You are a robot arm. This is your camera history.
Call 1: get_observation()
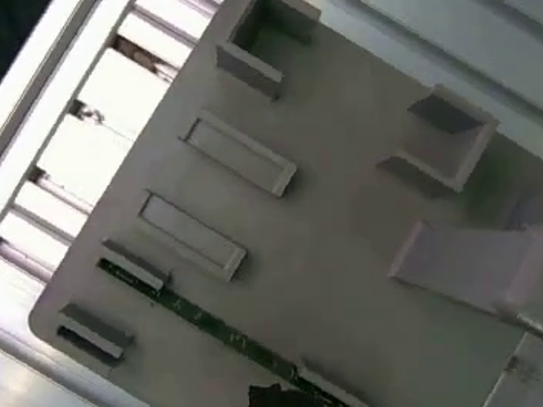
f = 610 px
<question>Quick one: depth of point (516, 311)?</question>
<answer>Estimated at 6.8in.</answer>
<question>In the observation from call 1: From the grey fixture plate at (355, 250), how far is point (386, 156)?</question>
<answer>My estimate is 2.0in.</answer>
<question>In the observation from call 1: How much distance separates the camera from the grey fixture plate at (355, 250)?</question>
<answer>Estimated at 12.0in.</answer>
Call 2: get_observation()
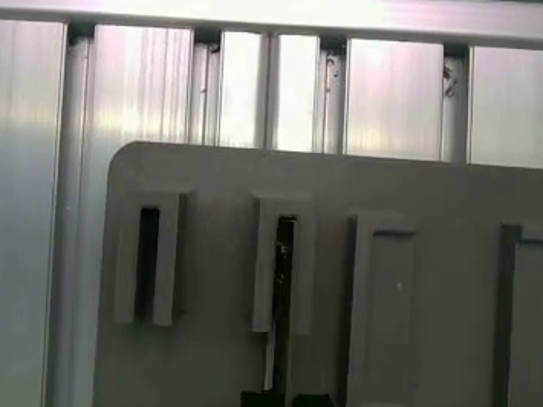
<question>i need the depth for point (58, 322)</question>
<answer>I'd estimate 7.3in.</answer>
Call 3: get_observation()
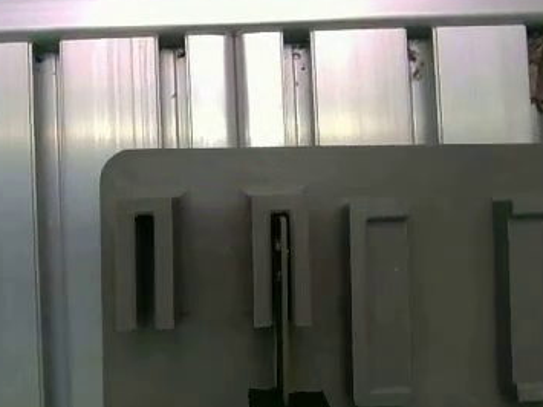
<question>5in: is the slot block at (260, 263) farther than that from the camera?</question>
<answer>yes</answer>
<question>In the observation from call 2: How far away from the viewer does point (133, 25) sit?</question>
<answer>It's roughly 7.4in from the lens.</answer>
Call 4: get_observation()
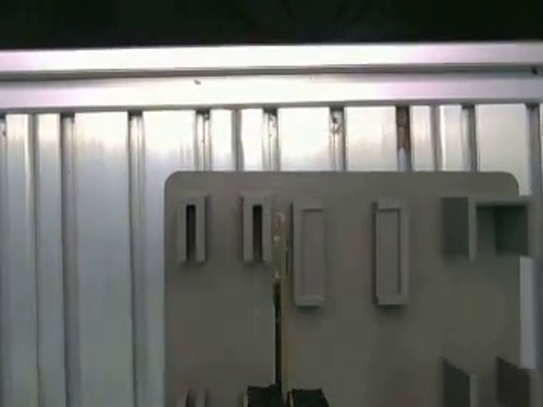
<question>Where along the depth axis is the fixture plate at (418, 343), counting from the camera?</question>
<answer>The fixture plate at (418, 343) sits about 14.1in away.</answer>
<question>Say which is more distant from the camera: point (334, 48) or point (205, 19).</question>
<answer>Farther: point (205, 19)</answer>
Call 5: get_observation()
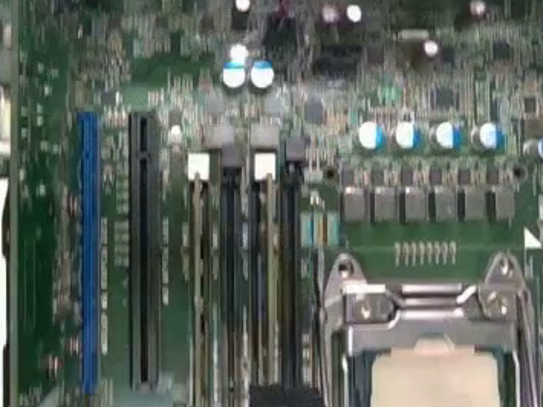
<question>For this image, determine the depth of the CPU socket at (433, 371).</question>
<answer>Roughly 8.1in from the viewpoint.</answer>
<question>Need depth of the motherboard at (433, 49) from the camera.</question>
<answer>Maybe 7.9in.</answer>
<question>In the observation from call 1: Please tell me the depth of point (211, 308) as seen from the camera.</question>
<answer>About 11.8in.</answer>
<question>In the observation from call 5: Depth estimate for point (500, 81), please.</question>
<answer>It's about 8.5in away.</answer>
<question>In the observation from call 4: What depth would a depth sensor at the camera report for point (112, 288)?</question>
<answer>I'd estimate 13.8in.</answer>
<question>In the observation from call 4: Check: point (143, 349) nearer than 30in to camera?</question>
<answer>yes</answer>
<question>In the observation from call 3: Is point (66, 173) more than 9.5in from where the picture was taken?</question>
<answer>no</answer>
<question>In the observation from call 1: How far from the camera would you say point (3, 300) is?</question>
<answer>Depth: 11.8in.</answer>
